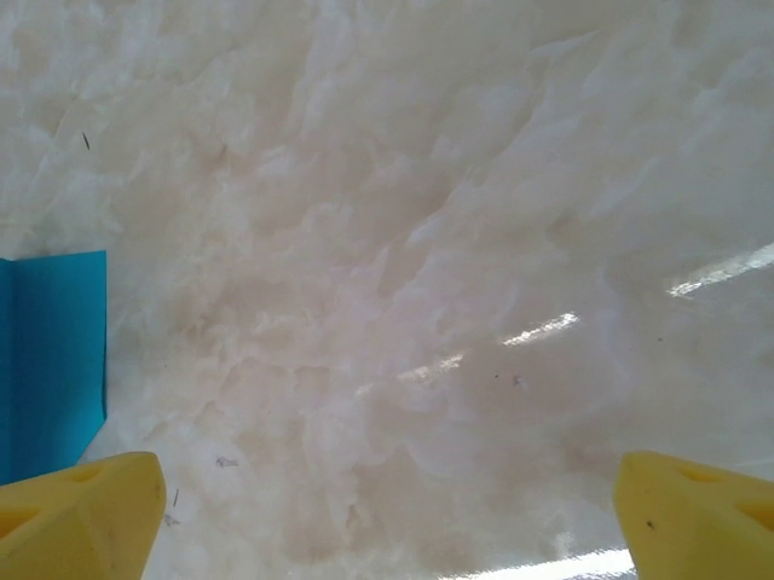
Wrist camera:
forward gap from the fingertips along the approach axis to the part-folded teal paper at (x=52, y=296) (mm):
192
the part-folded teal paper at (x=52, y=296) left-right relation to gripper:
left
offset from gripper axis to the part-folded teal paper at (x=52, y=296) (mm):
left 206, down 54
